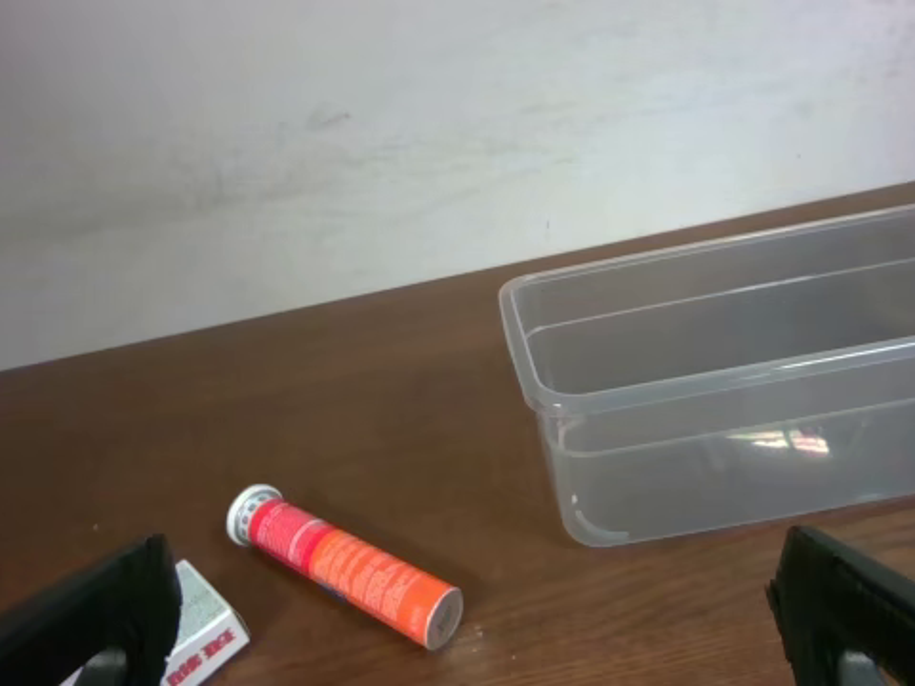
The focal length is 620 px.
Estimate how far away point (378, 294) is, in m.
0.620
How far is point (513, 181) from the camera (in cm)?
59.7
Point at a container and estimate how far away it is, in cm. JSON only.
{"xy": [750, 387], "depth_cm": 25.2}
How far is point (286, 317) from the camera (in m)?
0.609
